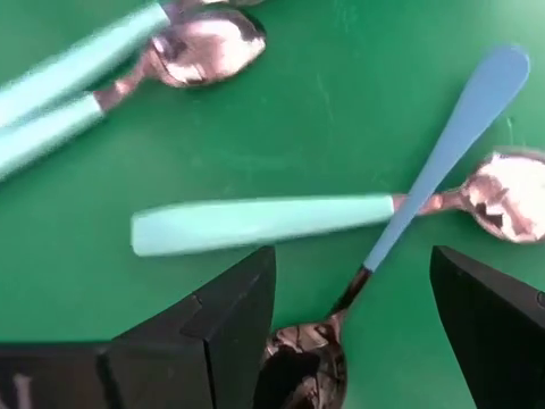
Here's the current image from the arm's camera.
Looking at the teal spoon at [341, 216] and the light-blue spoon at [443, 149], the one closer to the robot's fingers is the teal spoon.
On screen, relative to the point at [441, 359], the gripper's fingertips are higher.
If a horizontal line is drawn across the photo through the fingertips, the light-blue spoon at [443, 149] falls above it.
